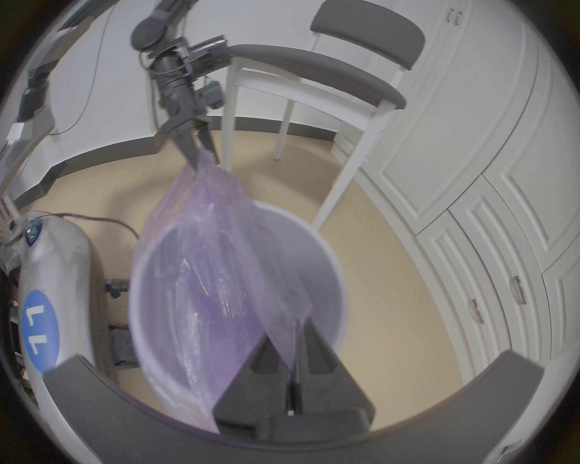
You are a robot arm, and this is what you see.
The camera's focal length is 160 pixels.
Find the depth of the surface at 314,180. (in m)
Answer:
Roughly 0.739 m from the viewpoint.
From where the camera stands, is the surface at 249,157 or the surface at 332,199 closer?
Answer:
That would be the surface at 332,199.
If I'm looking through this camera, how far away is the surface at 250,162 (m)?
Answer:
I'd estimate 0.694 m.
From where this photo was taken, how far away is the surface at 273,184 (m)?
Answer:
Depth: 0.632 m.
